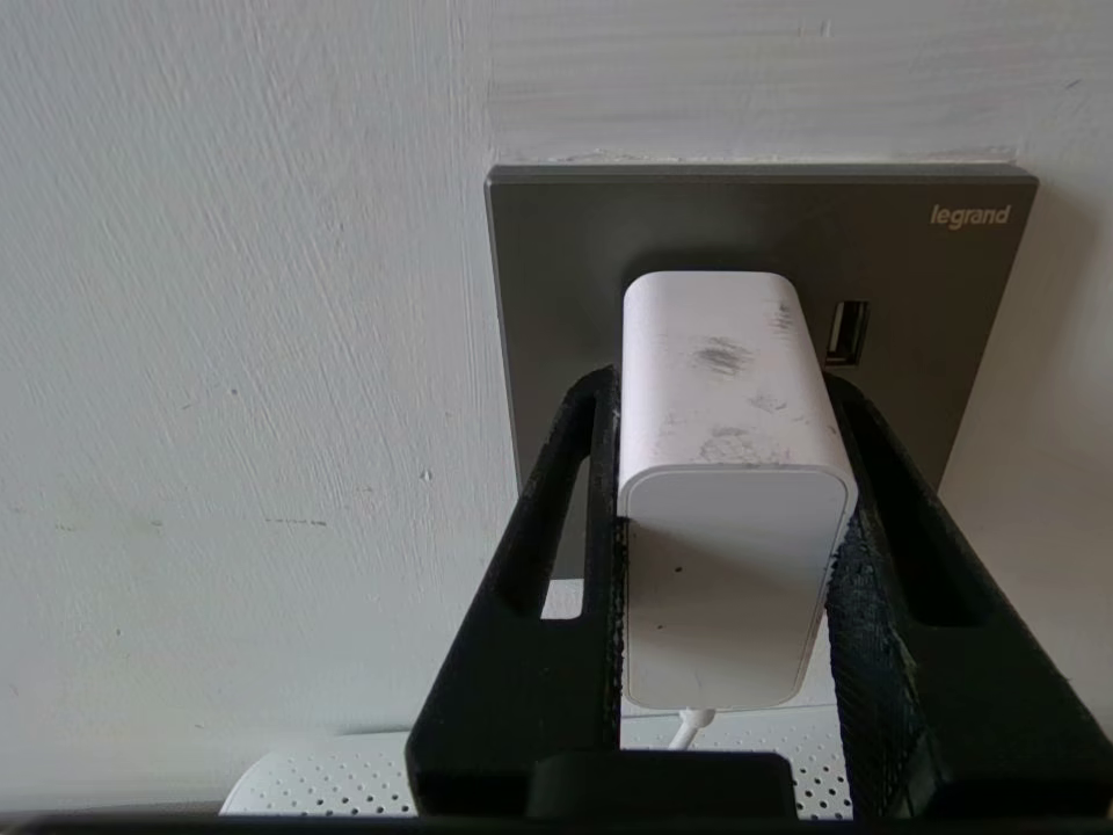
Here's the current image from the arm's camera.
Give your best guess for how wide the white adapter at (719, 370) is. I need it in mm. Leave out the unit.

30

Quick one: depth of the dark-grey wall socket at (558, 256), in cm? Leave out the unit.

12.2

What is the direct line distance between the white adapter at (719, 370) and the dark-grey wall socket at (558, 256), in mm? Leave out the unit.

35

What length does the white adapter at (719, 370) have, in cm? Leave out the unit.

7.3

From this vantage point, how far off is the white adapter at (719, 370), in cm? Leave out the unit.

10.6

